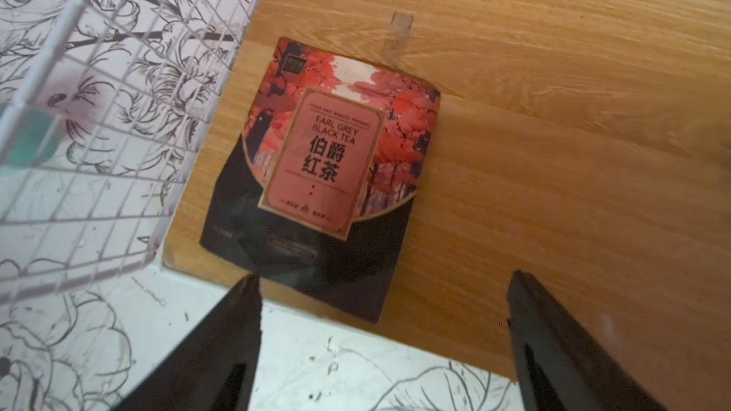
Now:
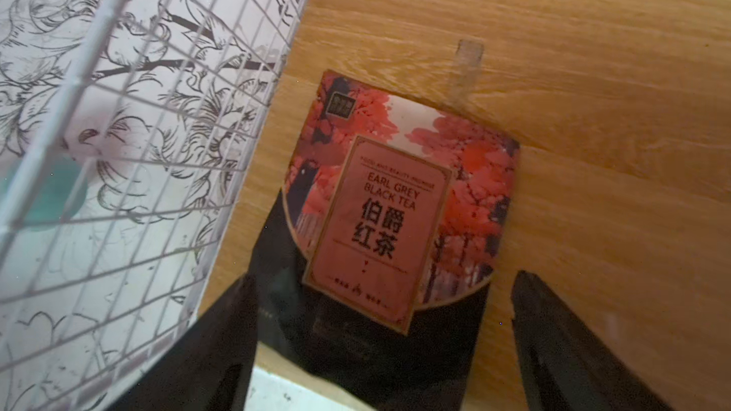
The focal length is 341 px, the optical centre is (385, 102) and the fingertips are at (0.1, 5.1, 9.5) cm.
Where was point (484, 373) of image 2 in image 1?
[407, 270]
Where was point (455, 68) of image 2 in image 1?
[390, 34]
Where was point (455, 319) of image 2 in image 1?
[385, 227]
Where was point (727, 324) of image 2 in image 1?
[592, 221]
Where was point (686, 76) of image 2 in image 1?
[566, 39]
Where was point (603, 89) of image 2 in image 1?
[505, 50]
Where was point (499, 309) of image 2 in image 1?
[421, 220]
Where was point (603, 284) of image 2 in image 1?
[502, 197]
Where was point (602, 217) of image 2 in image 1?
[502, 146]
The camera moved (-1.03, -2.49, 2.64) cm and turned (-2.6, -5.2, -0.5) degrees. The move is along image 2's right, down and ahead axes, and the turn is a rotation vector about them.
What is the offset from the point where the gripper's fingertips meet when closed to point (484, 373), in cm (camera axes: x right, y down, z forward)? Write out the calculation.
Match in image 1: (407, 270)
Lens distortion: small
With the camera's turn undone = (407, 270) rotated by (2.6, 5.2, 0.5) degrees = (436, 253)
Parallax in y = 253 - 373 = -120 px
Pixels from centre = 253 - 102 = 151 px
Depth = (focal length · move down - pixels from centre · move ahead) / parallax = (341 · (-2.49) - 151 · 2.64) / (-120) = (-849.09 - 398.64) / (-120) = -1247.73 / (-120) = 10.4 cm
Right of the camera ≈ 3.0 cm
Down from the camera ≈ 7.7 cm
From the fingertips = (right, down, depth) - fingertips = (3.0, 7.7, 10.4) - (0.1, 5.1, 9.5) = (2.9, 2.6, 0.9) cm
Between the fingers? no
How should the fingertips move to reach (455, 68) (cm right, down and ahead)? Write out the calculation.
Match in image 1: (390, 34)
Lens distortion: small
With the camera's turn undone = (390, 34) rotated by (2.6, 5.2, 0.5) degrees = (422, 17)
Parallax in y = 17 - 68 = -51 px
Pixels from centre = 17 - 102 = -85 px
Depth = (focal length · move down - pixels from centre · move ahead) / parallax = (341 · (-2.49) - (-85) · 2.64) / (-51) = (-849.09 - (-224.4)) / (-51) = -624.69 / (-51) = 12.2 cm
Right of the camera = (x - centre x) · depth / focal length = (455 - 385) · 12.2 / 341 = 2.5 cm
Down from the camera = (y - centre y) · depth / focal length = (68 - 102) · 12.2 / 341 = -1.2 cm
From the fingertips = (right, down, depth) - fingertips = (2.5, -1.2, 12.2) - (0.1, 5.1, 9.5) = (2.4, -6.3, 2.7) cm
Between the fingers? no
